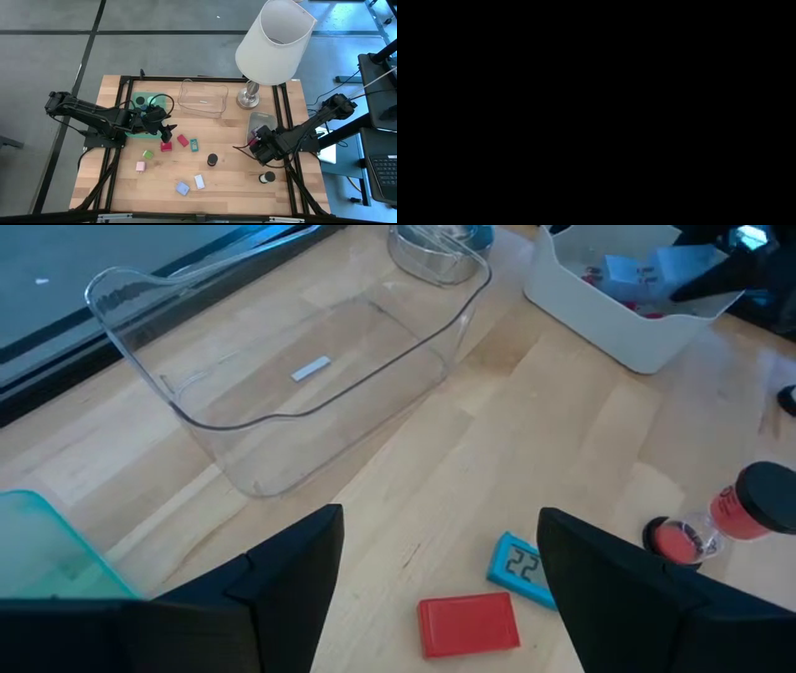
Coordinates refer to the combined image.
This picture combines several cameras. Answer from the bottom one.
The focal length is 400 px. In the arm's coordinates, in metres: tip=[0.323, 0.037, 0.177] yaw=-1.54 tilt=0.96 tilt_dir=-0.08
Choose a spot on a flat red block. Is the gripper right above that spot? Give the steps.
Flat red block: at (469, 626)
Spot straight below the gripper: (375, 643)
Offset right in the picture ≈ 0.058 m
Offset up in the picture ≈ 0.009 m
Picture right, in the arm's axes = (cos(yaw), sin(yaw)) = (cos(-1.54), sin(-1.54)) = (0.031, -1.000)
Picture up, in the arm's axes = (-sin(yaw), cos(yaw)) = (1.000, 0.031)
Move = offset right × picture right + offset up × picture up = 0.058 × (0.031, -1.000) + 0.009 × (1.000, 0.031) = (0.011, -0.058) m
Goal = tip + move = (0.323, 0.037) + (0.011, -0.058) = (0.334, -0.021) m
Distance to move = √(0.011² + (-0.058)²) = 0.059 m
Lined up (within 0.02 m)? 0.059 ≥ 0.02, so no
